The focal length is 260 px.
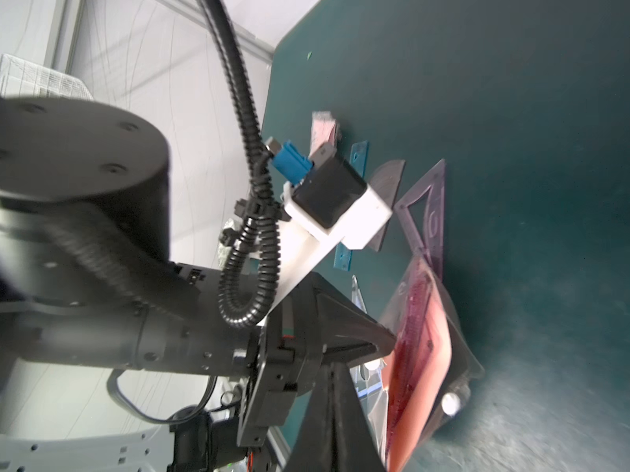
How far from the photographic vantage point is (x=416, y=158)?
0.272 metres

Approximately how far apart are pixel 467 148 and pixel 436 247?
0.286 feet

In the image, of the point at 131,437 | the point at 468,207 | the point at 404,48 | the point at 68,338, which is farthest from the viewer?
the point at 131,437

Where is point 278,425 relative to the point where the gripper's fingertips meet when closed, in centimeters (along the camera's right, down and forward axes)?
(-2.5, 5.0, 5.6)

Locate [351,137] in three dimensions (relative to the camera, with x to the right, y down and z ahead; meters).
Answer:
(0.052, -0.129, 0.369)

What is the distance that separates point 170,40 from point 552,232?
75.1cm

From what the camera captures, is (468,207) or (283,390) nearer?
(283,390)

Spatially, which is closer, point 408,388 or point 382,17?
point 408,388

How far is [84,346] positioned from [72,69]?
0.626m

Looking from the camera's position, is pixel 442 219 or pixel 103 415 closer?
pixel 442 219

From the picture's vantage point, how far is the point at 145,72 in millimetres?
576

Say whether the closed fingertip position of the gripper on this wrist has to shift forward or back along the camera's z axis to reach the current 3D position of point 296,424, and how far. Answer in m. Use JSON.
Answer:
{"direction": "back", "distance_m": 0.023}

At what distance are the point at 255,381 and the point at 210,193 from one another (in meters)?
0.600

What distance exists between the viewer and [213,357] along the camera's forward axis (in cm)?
14.5

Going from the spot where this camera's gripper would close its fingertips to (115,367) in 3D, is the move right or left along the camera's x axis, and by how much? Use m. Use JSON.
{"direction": "left", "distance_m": 0.108}

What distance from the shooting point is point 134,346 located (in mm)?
136

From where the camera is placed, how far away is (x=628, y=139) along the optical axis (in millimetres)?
148

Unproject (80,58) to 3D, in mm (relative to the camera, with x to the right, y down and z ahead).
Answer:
(-450, -319, 521)

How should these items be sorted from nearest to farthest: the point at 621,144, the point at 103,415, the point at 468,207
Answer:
the point at 621,144
the point at 468,207
the point at 103,415

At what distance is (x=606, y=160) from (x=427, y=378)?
0.557 ft

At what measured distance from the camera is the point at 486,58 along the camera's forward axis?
22.7 centimetres

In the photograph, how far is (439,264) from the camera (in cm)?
23.3

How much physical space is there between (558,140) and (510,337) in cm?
13.2

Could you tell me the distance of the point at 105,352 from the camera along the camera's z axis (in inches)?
5.32

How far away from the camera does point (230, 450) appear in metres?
0.433

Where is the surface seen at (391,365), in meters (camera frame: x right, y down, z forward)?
(0.059, 0.092, 0.202)

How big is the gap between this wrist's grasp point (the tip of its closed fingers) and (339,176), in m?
0.078
